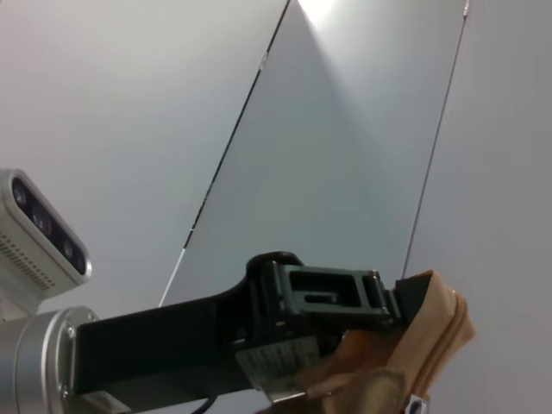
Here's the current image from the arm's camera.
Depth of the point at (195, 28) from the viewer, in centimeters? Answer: Maybe 91.4 cm.
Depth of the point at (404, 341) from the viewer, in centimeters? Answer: Maybe 17.9 cm.
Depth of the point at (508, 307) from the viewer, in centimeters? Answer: Maybe 49.8 cm.
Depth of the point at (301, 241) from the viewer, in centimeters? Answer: Maybe 71.1 cm.
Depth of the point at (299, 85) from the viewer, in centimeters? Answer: Maybe 90.8 cm.
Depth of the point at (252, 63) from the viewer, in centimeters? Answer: Maybe 100.7 cm.
